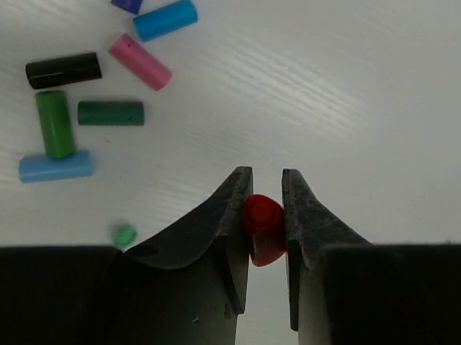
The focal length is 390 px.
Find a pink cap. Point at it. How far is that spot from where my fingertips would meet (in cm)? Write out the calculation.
Where the fingertips would meet: at (267, 175), depth ≈ 14.9 cm
Pink cap: at (127, 51), depth ≈ 18.8 cm
Forward = object depth - fingertip depth = 18.8 - 14.9 = 3.9 cm
Right of the fingertips ≈ -6.9 cm
Down from the fingertips ≈ -5.5 cm
Total distance = √(forward² + right² + down²) = √(3.9² + (-6.9)² + (-5.5)²) = 9.6 cm
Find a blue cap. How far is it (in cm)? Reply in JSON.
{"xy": [37, 167], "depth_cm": 18.3}
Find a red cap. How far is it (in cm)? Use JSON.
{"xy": [263, 213], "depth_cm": 11.3}
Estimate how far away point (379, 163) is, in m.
0.28
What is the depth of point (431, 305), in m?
0.03
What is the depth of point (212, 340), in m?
0.07
